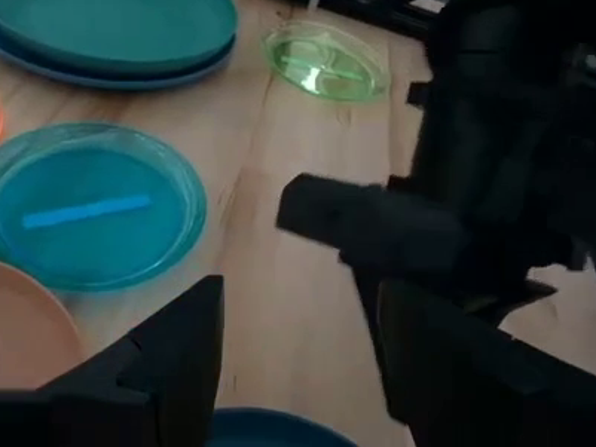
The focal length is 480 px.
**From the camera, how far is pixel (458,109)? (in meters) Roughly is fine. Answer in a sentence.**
Pixel (458,109) is at a depth of 0.20 meters.

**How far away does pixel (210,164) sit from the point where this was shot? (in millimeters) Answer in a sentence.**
The range from the camera to pixel (210,164) is 400 millimeters.

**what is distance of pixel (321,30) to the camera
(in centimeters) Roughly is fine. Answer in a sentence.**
Pixel (321,30) appears at a camera distance of 63 centimeters.

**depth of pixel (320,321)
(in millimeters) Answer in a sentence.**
From where the picture was taken, pixel (320,321) is about 331 millimeters away.

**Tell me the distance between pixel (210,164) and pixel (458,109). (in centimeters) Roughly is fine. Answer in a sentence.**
The real-world distance between pixel (210,164) and pixel (458,109) is approximately 25 centimeters.

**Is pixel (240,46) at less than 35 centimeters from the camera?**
No

